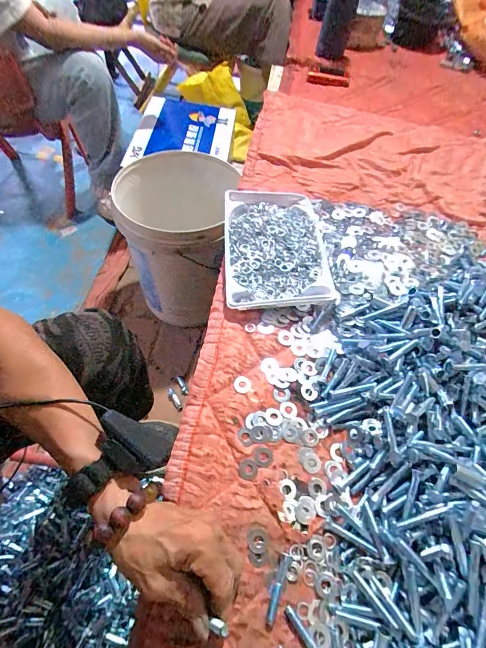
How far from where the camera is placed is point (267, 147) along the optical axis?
67.7 centimetres

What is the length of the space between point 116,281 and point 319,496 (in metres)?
0.882

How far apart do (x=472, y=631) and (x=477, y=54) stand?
1078 millimetres

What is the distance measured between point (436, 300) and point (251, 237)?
10.96 inches

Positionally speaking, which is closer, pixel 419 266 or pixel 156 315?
pixel 419 266

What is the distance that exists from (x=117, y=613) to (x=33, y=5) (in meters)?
1.142

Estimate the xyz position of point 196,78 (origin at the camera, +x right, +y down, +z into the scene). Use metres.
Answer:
(-0.148, -0.780, 1.135)

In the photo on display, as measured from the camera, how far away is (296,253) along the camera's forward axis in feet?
1.772

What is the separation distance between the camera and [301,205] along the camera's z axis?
0.607 metres

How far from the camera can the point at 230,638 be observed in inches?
12.92

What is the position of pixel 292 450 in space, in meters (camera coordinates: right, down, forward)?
(0.058, 0.147, 0.417)

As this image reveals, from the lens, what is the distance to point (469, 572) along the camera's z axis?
32.1cm

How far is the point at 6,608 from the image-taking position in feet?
2.066

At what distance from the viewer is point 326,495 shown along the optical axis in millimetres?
390

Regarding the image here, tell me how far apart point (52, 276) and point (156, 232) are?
673mm

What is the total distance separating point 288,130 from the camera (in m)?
0.711

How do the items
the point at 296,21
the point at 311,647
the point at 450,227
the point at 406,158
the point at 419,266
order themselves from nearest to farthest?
1. the point at 311,647
2. the point at 419,266
3. the point at 450,227
4. the point at 406,158
5. the point at 296,21

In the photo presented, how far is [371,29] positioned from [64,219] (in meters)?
1.004

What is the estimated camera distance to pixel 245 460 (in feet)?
1.327

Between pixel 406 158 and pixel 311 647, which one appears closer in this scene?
pixel 311 647

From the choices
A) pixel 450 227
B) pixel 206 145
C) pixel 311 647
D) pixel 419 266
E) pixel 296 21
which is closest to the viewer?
pixel 311 647

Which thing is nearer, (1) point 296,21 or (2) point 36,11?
(2) point 36,11

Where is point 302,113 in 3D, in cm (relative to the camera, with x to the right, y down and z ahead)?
(12.3, -43.3, 73.2)
